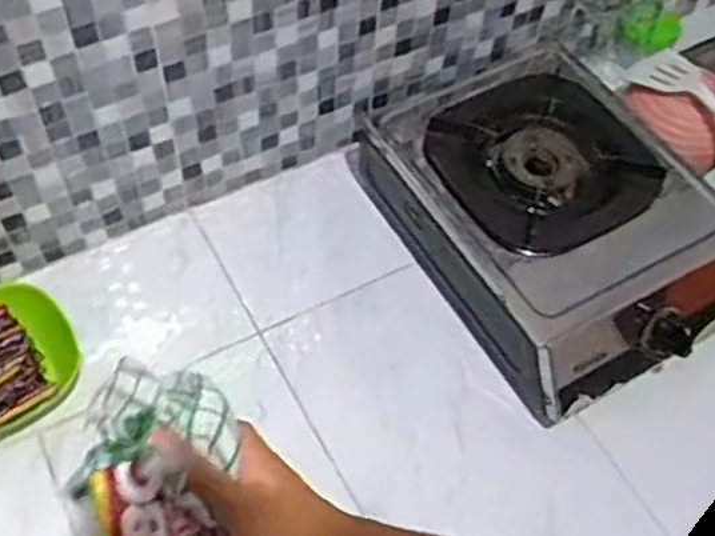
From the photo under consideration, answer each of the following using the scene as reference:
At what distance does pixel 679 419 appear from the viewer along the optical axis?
0.811m

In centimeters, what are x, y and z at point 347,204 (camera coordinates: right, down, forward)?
(-1.2, -7.6, 99.0)

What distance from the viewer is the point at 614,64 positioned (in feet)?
3.567

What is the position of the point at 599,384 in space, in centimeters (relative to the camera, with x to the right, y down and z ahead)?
(23.0, 11.1, 79.5)

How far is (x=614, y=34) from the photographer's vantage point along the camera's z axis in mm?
1050

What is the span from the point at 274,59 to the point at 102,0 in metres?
0.203

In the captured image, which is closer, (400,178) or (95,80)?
(95,80)

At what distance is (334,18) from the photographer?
0.852 m

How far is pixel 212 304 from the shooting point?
2.955ft

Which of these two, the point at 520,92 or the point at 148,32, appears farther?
the point at 520,92

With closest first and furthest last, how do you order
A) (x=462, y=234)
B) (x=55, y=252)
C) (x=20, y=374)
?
(x=20, y=374), (x=462, y=234), (x=55, y=252)

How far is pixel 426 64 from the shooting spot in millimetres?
974

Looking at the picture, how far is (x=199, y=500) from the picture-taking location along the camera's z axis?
383 millimetres

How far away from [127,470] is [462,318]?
1.832ft

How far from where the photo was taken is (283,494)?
1.355 ft

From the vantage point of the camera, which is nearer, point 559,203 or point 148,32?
point 148,32

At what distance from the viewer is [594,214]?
2.742 feet

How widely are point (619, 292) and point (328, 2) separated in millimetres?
407

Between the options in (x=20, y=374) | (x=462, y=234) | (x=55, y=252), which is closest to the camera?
(x=20, y=374)

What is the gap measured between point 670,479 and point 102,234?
64.6cm

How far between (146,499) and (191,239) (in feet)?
1.948

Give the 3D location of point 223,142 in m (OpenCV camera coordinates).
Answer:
(-0.149, -0.140, 0.912)

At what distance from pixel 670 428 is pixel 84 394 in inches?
22.68
